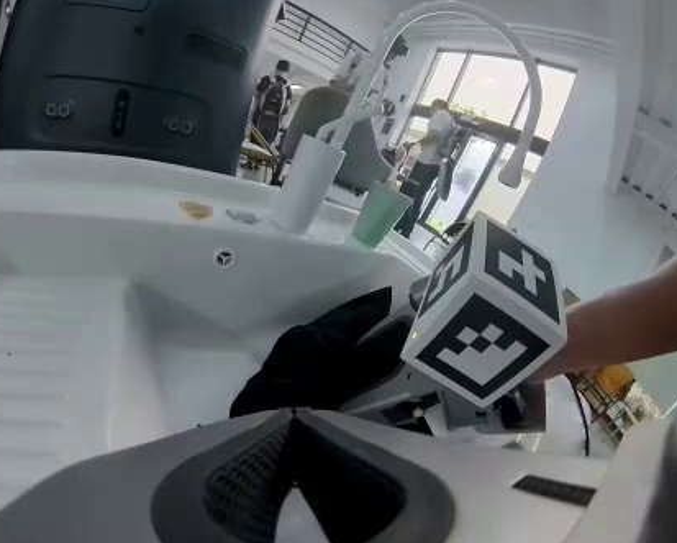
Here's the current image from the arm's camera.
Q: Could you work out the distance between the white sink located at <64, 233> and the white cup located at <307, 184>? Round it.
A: 25 cm
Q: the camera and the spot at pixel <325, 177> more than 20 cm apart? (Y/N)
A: Y
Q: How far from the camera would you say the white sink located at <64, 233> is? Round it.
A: 13 cm
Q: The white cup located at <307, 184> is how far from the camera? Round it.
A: 28 cm
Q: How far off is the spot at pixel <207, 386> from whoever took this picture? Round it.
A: 22 cm
